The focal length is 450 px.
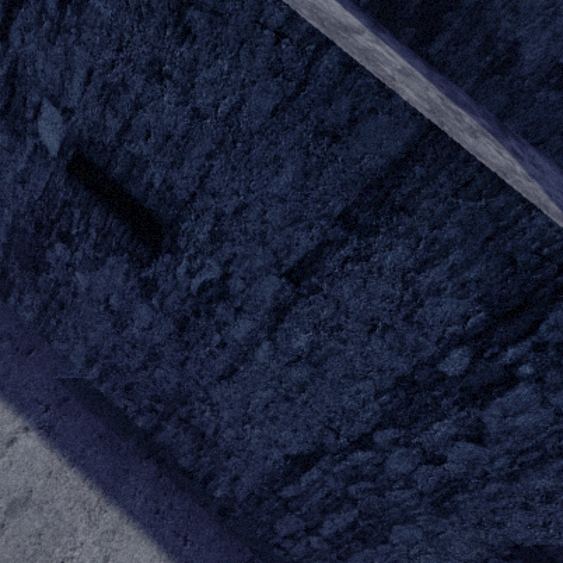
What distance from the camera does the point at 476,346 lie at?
2484 millimetres

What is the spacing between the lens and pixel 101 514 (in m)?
4.26

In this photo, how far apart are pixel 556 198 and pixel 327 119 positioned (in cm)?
148

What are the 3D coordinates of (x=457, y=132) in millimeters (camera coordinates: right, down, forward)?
(907, -776, 2213)

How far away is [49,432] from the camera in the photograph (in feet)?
14.4

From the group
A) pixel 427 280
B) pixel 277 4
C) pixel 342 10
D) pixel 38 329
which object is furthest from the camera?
pixel 38 329

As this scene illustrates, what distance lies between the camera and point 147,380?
3704 millimetres

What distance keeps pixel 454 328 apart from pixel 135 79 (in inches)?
90.6

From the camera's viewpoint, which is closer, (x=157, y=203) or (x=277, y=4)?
(x=277, y=4)

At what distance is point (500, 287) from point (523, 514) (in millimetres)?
1533

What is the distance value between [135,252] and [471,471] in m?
2.57

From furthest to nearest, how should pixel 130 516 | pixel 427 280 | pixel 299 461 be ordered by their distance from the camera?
pixel 130 516 > pixel 299 461 > pixel 427 280

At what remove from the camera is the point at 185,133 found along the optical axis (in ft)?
8.35

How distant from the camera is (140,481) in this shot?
4.60 metres

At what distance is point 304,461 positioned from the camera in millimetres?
3425

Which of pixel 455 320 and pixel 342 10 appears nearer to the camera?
pixel 455 320

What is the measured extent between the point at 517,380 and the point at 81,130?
9.82 ft

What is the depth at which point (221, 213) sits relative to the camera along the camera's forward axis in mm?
2710

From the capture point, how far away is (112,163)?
2848 millimetres

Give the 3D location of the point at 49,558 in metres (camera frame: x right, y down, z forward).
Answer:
(-1.82, 2.14, 3.88)

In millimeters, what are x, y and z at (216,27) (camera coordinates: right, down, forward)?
(-339, -1329, 2186)

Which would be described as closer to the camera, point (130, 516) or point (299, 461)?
point (299, 461)

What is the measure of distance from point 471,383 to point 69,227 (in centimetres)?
287
